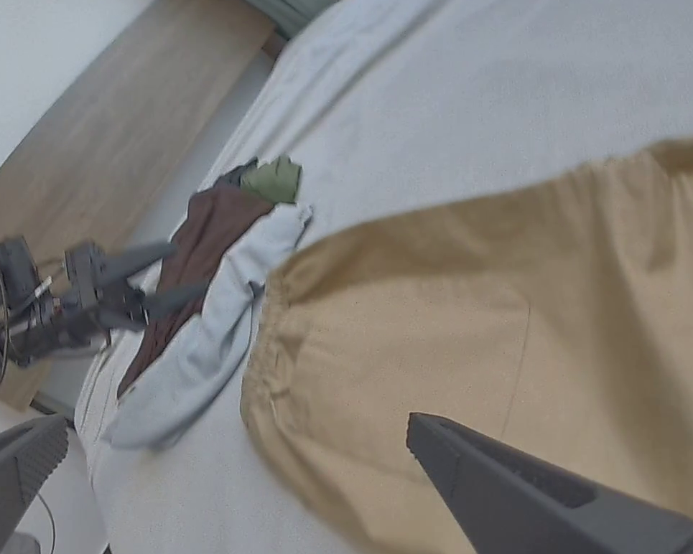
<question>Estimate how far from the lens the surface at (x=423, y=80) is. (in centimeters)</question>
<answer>43.2 cm</answer>
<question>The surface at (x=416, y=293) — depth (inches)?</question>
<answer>10.0 in</answer>
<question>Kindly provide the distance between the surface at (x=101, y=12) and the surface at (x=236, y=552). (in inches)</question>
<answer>54.1 in</answer>
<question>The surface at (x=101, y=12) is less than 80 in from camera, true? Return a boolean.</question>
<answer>true</answer>
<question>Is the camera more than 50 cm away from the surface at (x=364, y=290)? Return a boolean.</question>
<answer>false</answer>
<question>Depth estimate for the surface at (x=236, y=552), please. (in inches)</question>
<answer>9.8 in</answer>
